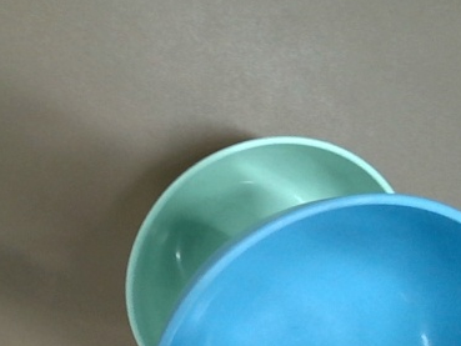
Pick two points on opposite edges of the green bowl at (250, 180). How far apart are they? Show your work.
Real size ≈ 10.9 cm
Opposite edges: (127, 293), (338, 146)
Apparent size = √((338 − 127)² + (293 − 146)²) = 257 px
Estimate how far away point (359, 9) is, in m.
0.243
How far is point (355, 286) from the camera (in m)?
0.167
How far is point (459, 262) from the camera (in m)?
0.144
